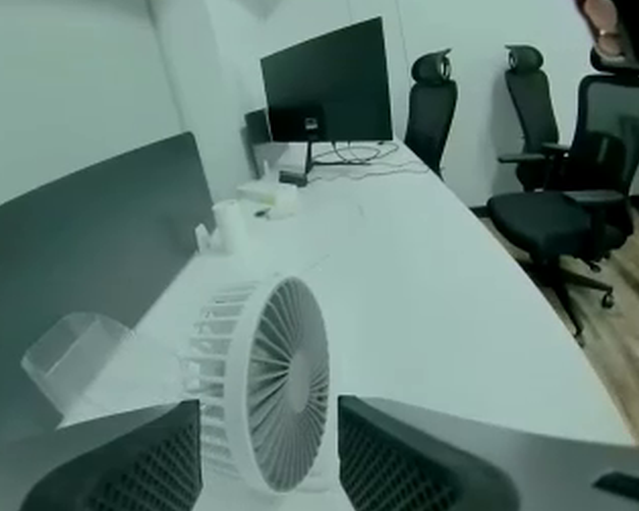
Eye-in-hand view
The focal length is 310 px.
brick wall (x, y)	not in view
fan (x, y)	(x=273, y=357)
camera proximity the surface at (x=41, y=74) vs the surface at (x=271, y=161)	the surface at (x=41, y=74)
